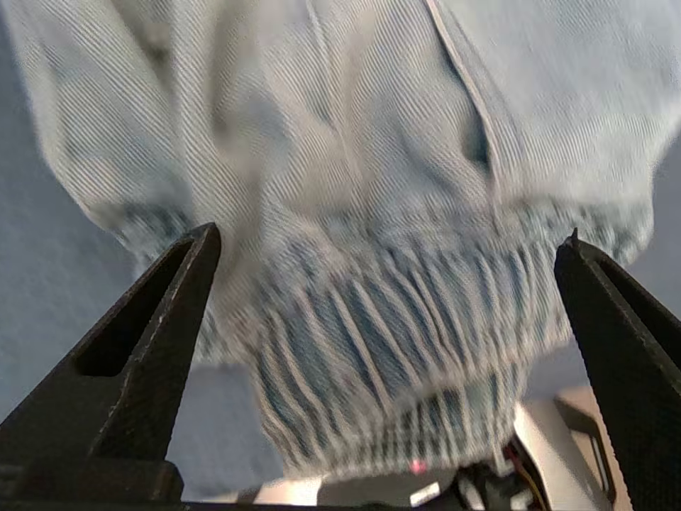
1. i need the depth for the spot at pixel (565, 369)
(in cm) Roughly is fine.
The spot at pixel (565, 369) is at a depth of 23 cm.
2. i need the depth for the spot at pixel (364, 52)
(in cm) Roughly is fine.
The spot at pixel (364, 52) is at a depth of 15 cm.
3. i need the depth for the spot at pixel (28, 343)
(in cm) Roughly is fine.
The spot at pixel (28, 343) is at a depth of 17 cm.
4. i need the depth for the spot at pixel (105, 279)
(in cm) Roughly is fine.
The spot at pixel (105, 279) is at a depth of 18 cm.
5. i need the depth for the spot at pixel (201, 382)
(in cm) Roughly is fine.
The spot at pixel (201, 382) is at a depth of 19 cm.
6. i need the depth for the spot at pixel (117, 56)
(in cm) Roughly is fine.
The spot at pixel (117, 56) is at a depth of 14 cm.
